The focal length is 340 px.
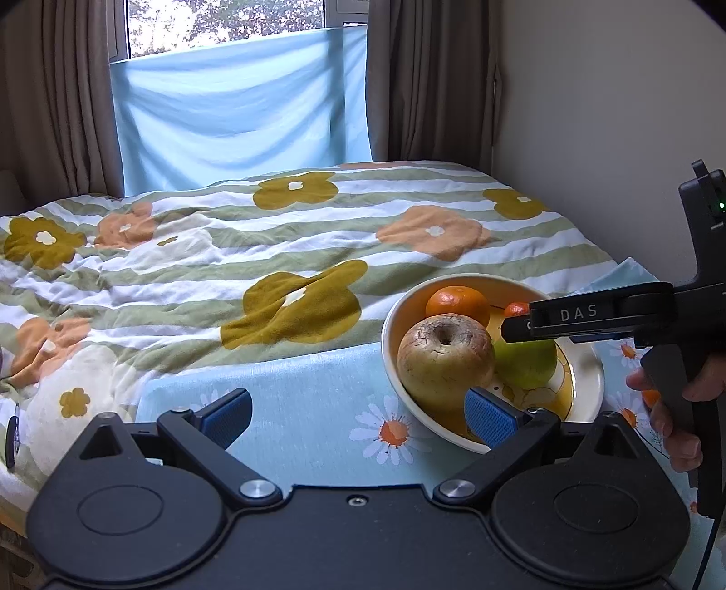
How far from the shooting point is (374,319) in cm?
59.2

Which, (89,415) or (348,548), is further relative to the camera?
(89,415)

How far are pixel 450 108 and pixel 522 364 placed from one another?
1.394 m

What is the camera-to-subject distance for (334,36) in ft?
3.494

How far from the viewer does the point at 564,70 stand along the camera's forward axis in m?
0.771

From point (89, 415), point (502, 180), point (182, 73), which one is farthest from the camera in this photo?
point (502, 180)

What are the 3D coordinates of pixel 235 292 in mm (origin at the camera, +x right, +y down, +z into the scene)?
(-255, -48, 675)

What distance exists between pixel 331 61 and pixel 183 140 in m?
0.714

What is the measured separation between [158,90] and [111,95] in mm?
213

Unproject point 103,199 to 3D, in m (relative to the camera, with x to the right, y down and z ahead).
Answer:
(-1.028, -0.469, 1.022)

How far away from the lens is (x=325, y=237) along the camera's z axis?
2.662ft

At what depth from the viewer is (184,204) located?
0.928 metres

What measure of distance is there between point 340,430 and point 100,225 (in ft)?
3.792

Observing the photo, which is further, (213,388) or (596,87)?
(596,87)

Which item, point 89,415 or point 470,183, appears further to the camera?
point 470,183

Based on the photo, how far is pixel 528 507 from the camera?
2.03 inches

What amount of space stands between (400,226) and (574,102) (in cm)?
79.9

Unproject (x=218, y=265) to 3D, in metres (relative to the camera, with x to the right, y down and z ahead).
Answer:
(-0.329, -0.118, 0.749)

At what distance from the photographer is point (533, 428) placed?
86 mm

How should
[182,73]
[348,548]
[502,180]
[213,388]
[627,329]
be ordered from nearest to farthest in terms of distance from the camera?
1. [348,548]
2. [627,329]
3. [213,388]
4. [182,73]
5. [502,180]

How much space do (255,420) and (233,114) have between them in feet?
4.549

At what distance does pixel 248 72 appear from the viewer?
107.9cm

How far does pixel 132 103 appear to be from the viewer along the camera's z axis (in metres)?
0.979
